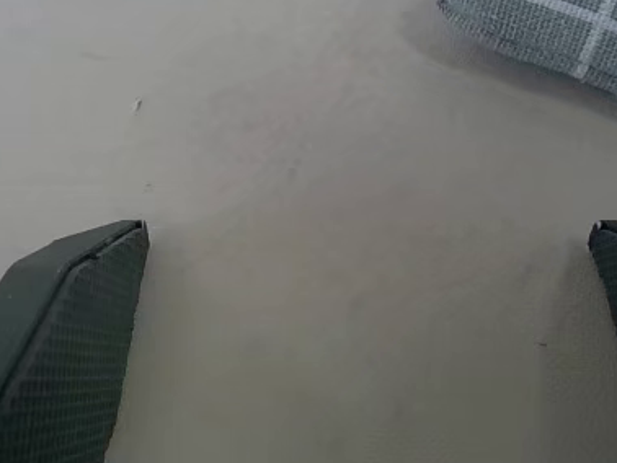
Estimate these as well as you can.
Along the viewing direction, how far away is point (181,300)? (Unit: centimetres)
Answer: roughly 10.4 centimetres
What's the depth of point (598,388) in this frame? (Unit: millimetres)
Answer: roughly 95 millimetres
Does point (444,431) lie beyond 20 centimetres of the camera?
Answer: no
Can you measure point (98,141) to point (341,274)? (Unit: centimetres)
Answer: roughly 5.0 centimetres
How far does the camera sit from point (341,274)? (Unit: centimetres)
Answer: roughly 10.4 centimetres
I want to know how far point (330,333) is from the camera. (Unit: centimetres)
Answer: roughly 10.0 centimetres
